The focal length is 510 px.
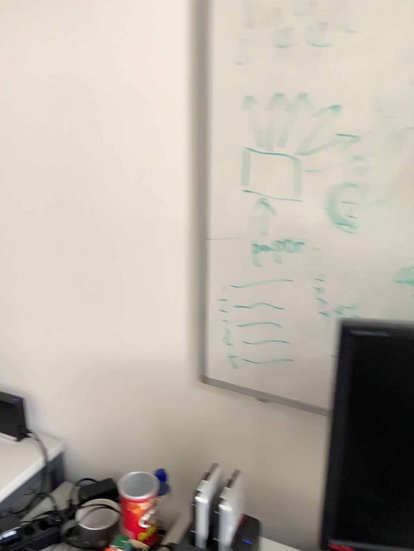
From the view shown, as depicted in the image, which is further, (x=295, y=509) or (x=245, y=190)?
(x=295, y=509)

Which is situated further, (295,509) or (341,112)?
(295,509)

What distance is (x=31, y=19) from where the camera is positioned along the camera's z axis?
3.55 feet

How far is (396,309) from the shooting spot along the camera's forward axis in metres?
0.89

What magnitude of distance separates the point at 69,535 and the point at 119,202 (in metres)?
0.77

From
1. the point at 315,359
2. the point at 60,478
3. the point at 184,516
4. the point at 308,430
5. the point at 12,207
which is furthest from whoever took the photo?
the point at 60,478

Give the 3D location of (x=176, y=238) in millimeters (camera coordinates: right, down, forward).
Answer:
(-64, -78, 1067)

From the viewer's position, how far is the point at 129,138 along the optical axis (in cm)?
105

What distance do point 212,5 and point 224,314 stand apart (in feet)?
1.90

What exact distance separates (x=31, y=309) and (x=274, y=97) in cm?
84

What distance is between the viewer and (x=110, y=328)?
1224mm

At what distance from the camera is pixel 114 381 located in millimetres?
1264

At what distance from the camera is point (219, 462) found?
1182 mm

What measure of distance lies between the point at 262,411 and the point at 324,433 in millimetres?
140

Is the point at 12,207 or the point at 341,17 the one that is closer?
the point at 341,17

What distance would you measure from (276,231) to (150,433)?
0.63 metres

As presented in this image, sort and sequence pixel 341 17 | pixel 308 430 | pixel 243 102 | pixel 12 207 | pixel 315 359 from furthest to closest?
pixel 12 207 > pixel 308 430 > pixel 315 359 > pixel 243 102 > pixel 341 17

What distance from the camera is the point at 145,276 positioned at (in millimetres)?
1132

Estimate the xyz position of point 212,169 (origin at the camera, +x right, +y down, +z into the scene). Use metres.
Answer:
(0.01, -0.20, 0.97)

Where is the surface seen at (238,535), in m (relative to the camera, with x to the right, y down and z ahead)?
(0.06, 0.49, 0.96)

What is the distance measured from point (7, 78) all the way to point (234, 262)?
68 centimetres

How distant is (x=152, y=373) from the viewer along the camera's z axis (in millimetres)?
1200

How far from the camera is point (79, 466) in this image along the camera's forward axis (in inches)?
55.9
